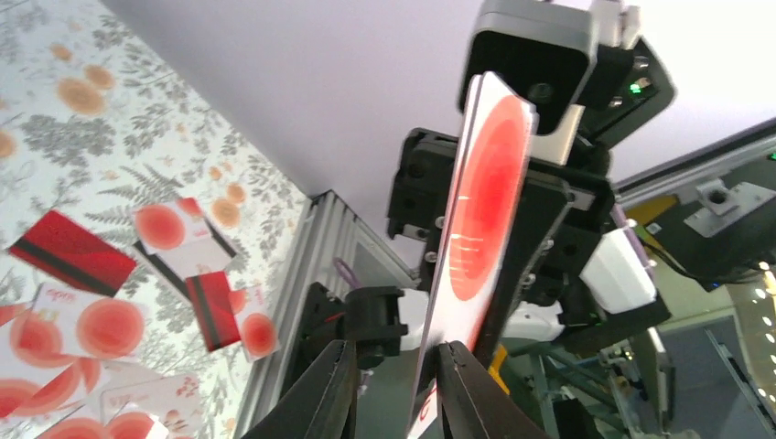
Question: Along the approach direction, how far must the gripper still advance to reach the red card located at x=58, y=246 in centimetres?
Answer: Estimated 22.5 cm.

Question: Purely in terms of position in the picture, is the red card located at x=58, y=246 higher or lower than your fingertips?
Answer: The red card located at x=58, y=246 is higher in the picture.

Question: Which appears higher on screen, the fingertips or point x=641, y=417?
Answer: In the photo, the fingertips appear higher than point x=641, y=417.

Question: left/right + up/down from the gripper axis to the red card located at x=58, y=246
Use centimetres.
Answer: It's 29.6 cm left and 9.6 cm down in the gripper's frame.

